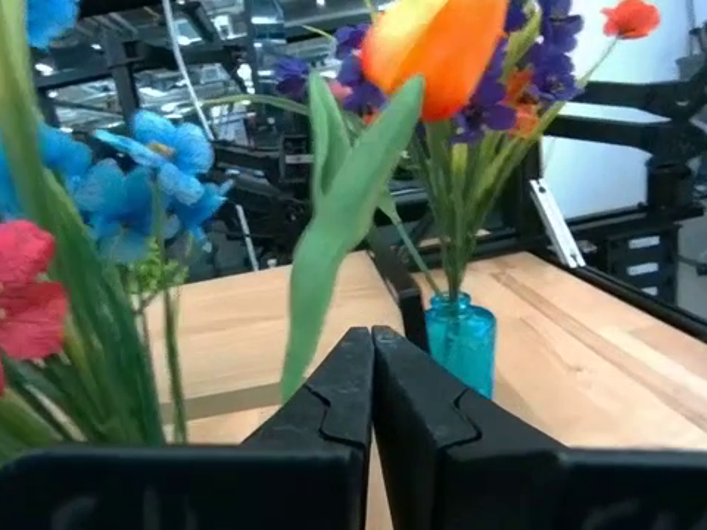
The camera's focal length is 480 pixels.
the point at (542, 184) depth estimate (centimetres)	78
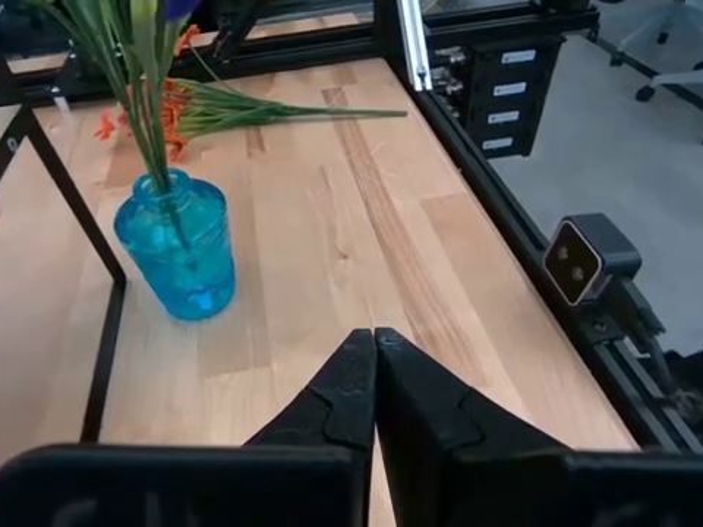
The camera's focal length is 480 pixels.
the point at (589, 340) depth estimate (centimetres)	31
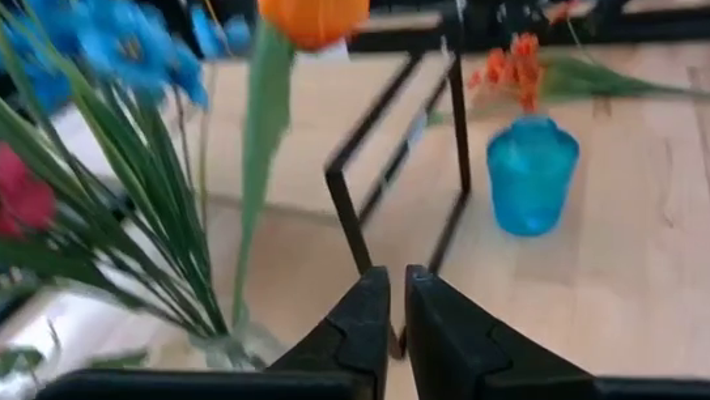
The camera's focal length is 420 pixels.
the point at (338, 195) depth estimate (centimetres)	22
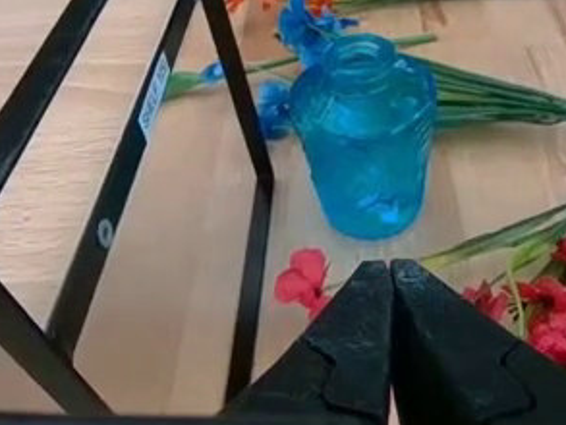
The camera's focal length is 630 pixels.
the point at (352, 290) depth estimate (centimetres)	9
